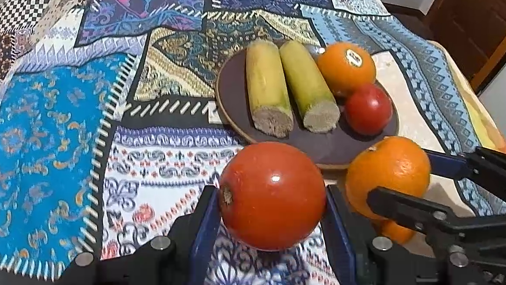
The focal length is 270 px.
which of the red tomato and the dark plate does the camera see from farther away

The dark plate

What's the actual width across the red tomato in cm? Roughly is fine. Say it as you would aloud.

Four centimetres

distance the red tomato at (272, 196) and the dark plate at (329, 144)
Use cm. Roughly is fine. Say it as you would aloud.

Fifteen centimetres

